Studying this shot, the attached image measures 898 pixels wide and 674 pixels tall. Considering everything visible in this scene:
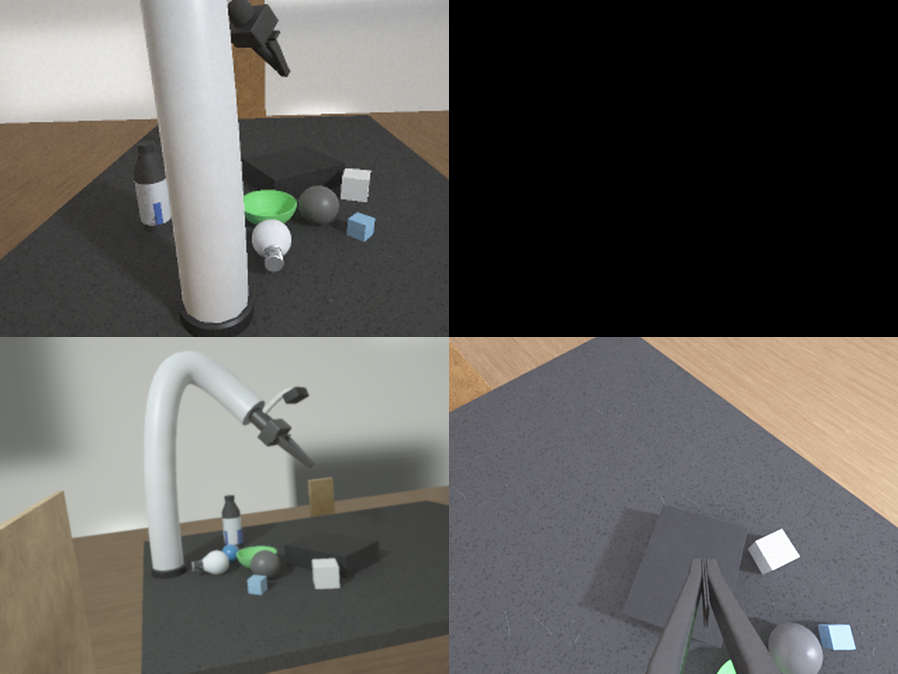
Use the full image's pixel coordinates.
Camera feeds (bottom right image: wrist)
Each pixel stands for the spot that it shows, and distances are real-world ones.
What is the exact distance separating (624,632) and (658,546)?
0.142 meters

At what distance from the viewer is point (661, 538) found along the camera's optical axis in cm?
35.3

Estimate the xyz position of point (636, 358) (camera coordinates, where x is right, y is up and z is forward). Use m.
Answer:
(-0.092, 0.373, 0.614)

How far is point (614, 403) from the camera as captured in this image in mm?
549

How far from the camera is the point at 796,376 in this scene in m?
1.766

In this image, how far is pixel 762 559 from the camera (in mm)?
348

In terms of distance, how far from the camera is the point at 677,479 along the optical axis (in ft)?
1.493

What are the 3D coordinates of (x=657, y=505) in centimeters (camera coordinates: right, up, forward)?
(-2.9, -0.1, 43.4)

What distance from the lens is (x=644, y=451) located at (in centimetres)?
48.8

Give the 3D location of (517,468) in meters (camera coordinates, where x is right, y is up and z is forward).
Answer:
(-0.310, 0.072, 0.485)

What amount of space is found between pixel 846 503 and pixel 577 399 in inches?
24.17

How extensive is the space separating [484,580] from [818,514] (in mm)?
587

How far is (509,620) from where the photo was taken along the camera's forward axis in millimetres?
363

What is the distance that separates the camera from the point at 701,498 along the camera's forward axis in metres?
0.435

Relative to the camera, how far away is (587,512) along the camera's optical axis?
43.5 centimetres

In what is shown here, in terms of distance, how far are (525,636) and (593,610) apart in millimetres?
103

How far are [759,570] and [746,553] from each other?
3.3cm
